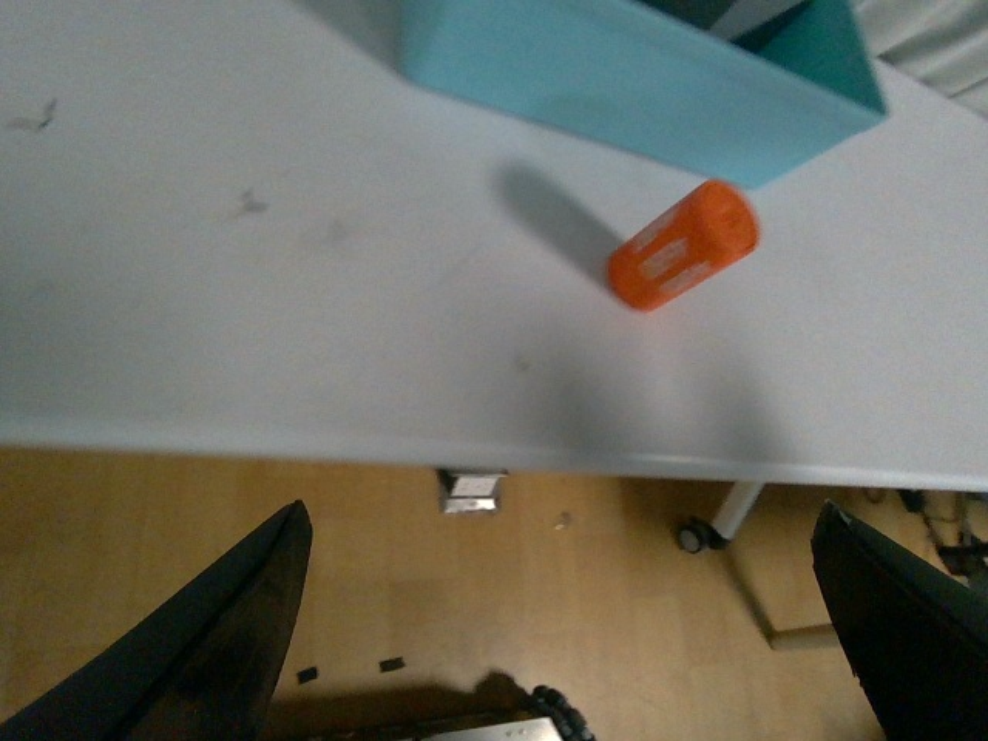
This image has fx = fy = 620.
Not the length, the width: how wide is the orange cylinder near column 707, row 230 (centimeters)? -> The orange cylinder near column 707, row 230: about 4.2 cm.
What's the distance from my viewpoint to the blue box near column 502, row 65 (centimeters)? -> Looks like 34.8 cm.
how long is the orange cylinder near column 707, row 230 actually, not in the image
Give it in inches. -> It measures roughly 3.5 in.
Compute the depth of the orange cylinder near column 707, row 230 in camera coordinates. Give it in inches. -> 12.4 in or so.
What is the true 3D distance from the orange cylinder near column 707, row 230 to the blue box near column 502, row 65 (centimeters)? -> approx 15.0 cm
